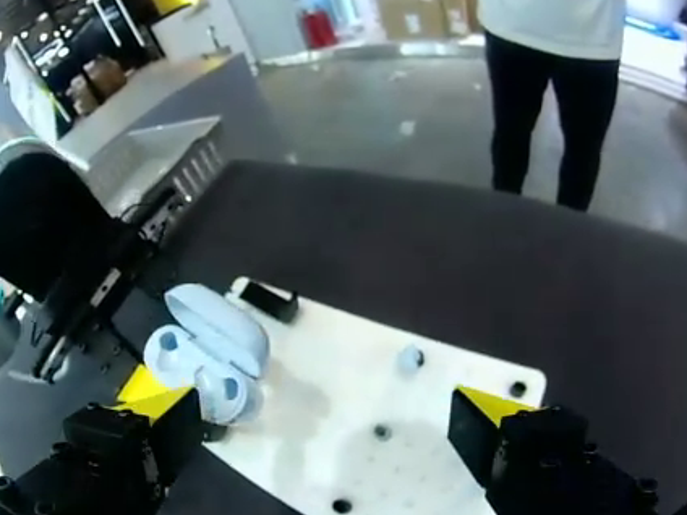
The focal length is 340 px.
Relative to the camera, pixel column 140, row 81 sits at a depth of 1.47 m.
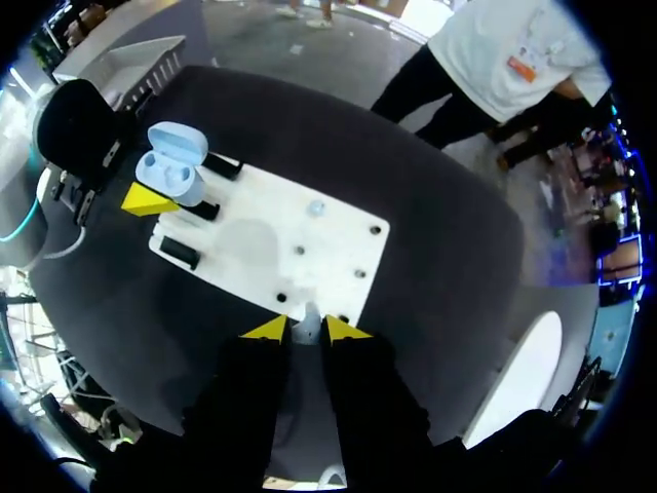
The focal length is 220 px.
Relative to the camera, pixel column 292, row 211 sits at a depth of 0.27 m.
